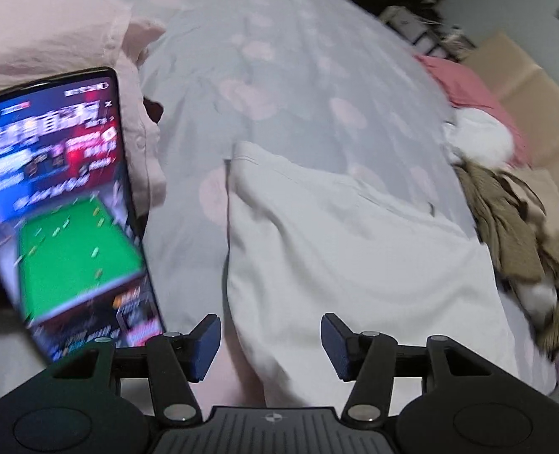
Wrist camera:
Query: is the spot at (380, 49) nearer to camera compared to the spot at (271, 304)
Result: no
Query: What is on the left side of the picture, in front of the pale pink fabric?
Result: It is a dark-framed device with a lit screen showing purple and green.
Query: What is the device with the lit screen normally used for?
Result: Displaying images and information
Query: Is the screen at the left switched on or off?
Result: The screen is switched on and showing a colourful picture.
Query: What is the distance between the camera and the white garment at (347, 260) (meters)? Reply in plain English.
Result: Around 0.301 m.
